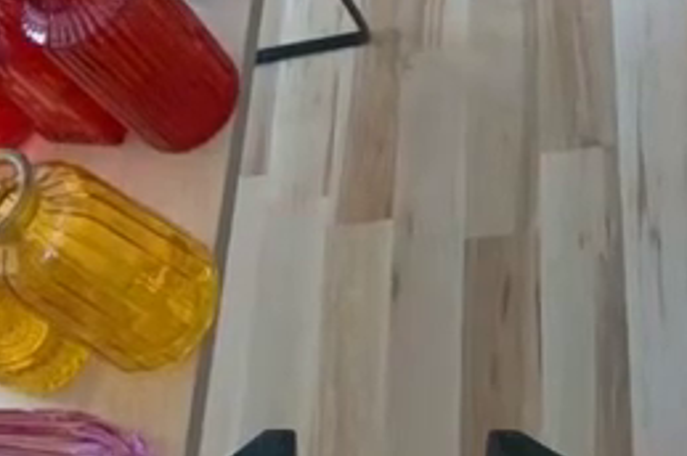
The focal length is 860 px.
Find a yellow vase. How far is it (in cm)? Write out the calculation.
Position in the image: (96, 261)
Edges: (43, 315), (121, 195)
Span in the image = √((121 - 43)² + (315 - 195)²) = 143 px
Physical span ≈ 5.3 cm
Depth = focal length · physical span / span in the image = 860 · 5.3 / 143 = 31.9 cm
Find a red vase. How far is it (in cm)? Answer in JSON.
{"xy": [115, 25], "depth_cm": 34.2}
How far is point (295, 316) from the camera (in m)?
0.53
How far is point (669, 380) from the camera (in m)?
0.43
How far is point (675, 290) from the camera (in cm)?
44.4
